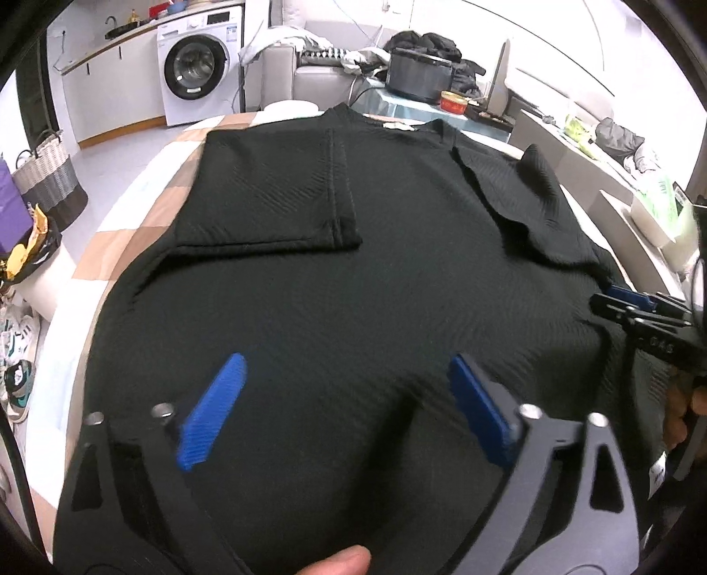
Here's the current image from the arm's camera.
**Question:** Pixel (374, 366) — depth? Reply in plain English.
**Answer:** Roughly 15.2 cm from the viewpoint.

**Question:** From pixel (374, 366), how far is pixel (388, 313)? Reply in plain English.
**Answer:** I'd say 4.0 cm.

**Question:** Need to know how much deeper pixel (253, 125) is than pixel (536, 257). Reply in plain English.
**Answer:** Approximately 13.5 cm.

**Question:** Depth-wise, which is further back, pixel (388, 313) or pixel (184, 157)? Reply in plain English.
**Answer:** pixel (184, 157)

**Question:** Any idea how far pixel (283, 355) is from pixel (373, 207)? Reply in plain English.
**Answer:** Roughly 17.0 cm in a straight line.

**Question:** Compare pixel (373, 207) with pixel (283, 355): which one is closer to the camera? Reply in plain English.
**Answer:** Closer: pixel (283, 355)

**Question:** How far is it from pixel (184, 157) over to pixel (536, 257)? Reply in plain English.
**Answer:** Around 48.2 cm, point to point.

